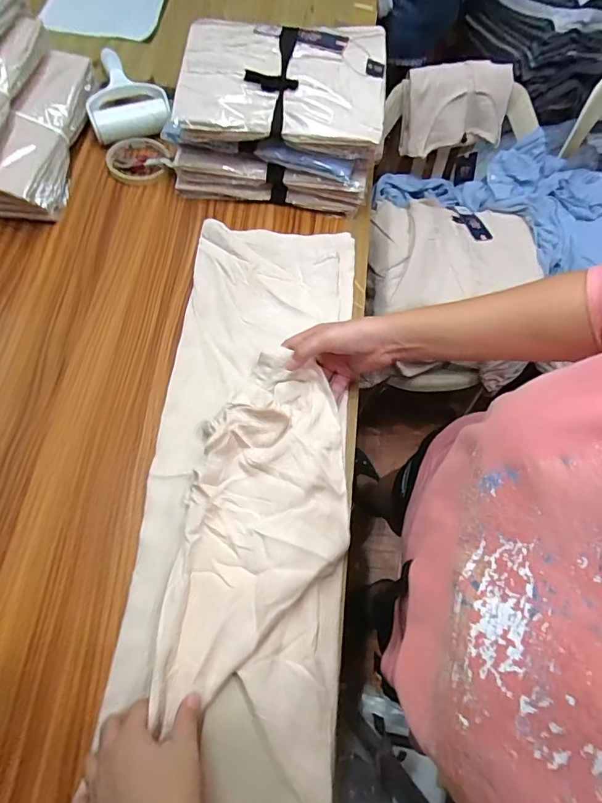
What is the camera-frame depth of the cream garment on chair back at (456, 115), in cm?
92.2
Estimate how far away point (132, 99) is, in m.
0.648
